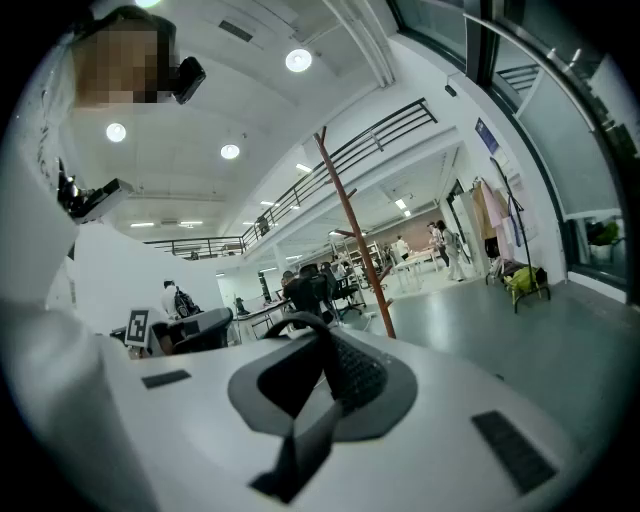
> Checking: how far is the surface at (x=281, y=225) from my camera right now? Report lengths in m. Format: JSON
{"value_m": 4.639}
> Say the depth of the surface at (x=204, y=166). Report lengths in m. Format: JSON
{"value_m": 4.464}
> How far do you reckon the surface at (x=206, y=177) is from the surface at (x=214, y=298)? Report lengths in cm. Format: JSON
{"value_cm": 493.2}
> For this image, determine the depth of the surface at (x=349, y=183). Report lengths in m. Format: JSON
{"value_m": 3.294}
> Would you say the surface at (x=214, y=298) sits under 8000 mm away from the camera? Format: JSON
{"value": true}
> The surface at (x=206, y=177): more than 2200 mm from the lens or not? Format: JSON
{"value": true}
